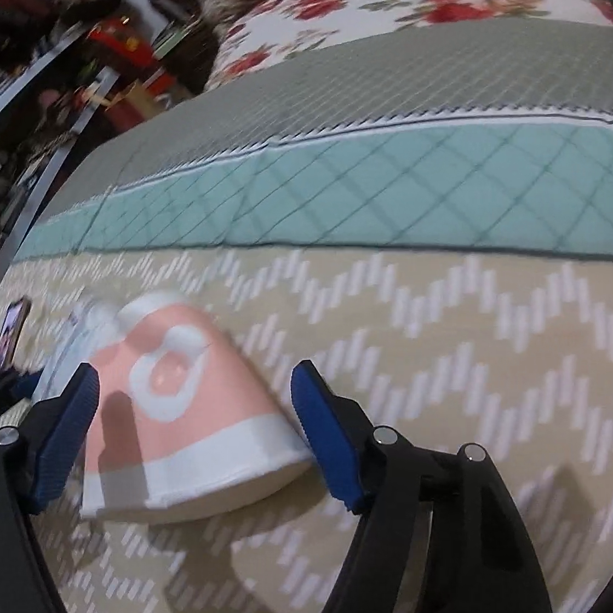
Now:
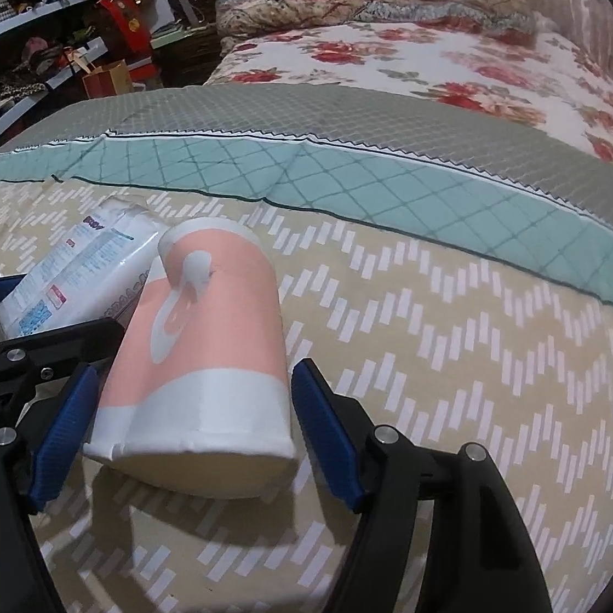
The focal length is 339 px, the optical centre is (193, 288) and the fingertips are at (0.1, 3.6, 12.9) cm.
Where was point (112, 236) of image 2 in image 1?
[77, 333]
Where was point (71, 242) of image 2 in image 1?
[61, 339]
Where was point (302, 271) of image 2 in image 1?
[251, 327]
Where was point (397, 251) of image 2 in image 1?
[353, 277]
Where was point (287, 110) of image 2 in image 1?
[254, 111]
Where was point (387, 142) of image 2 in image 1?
[353, 114]
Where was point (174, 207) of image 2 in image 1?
[154, 270]
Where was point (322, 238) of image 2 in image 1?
[274, 280]
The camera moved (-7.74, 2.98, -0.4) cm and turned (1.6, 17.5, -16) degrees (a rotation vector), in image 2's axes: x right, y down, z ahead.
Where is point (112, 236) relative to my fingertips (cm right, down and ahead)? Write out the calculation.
Same point in image 1: (77, 333)
Lens distortion: small
With the camera's turn undone = (77, 333) rotated by (-1.6, -17.5, 16) degrees = (-68, 295)
Shift in x = -68 − 112 = -180 px
Pixels from centre = -68 − 193 = -261 px
Depth = (focal length × move right − pixels from centre × move ahead) ÷ shift = (339 × (-7.74) − (-261) × (-0.4)) ÷ (-180) = (-2623.86 − 104.4) ÷ (-180) = -2728.26 ÷ (-180) = 15.2 cm
Right of the camera = (x − centre x) × depth ÷ focal length = (112 − 193) × 15.2 ÷ 339 = -3.6 cm
Down from the camera = (y − centre y) × depth ÷ focal length = (236 − 288) × 15.2 ÷ 339 = -2.3 cm
From the fingertips = (right, down, depth) − fingertips = (-3.6, -2.3, 15.2) − (0.1, 3.6, 12.9) = (-3.7, -5.9, 2.3) cm
Between the fingers? no
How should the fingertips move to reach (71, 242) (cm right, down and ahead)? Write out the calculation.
Same point in image 1: (61, 339)
Lens distortion: small
With the camera's turn undone = (61, 339) rotated by (-1.6, -17.5, 16) degrees = (-92, 297)
Shift in x = -92 − 71 = -163 px
Pixels from centre = -92 − 193 = -285 px
Depth = (focal length × move right − pixels from centre × move ahead) ÷ shift = (339 × (-7.74) − (-285) × (-0.4)) ÷ (-163) = (-2623.86 − 114) ÷ (-163) = -2737.86 ÷ (-163) = 16.8 cm
Right of the camera ≈ -6.4 cm
Down from the camera ≈ -2.4 cm
From the fingertips = (right, down, depth) − fingertips = (-6.4, -2.4, 16.8) − (0.1, 3.6, 12.9) = (-6.5, -6.0, 3.9) cm
Between the fingers? no
